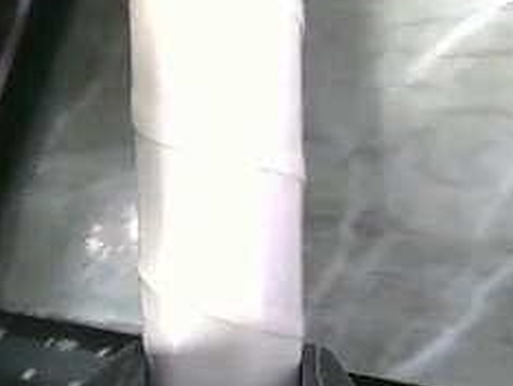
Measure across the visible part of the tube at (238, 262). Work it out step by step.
Actual size ≈ 2.5 cm
Opposite edges: (141, 265), (301, 261)
Size in pixels = √((301 − 141)² + (265 − 261)²) = 160 px
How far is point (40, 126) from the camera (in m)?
0.170
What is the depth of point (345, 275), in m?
0.160
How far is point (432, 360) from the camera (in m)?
0.158
